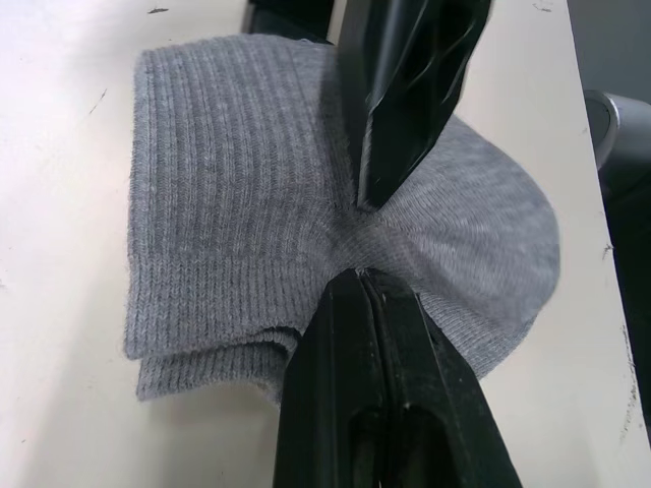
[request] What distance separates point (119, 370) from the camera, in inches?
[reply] Approximately 3.6 inches
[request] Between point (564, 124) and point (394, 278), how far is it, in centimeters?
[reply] Approximately 9.1 centimeters
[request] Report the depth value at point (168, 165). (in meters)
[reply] Approximately 0.085 meters
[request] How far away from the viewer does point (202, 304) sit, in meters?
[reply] Approximately 0.079 meters
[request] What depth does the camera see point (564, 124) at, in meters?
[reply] Approximately 0.131 meters
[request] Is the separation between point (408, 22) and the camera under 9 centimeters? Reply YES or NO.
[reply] YES
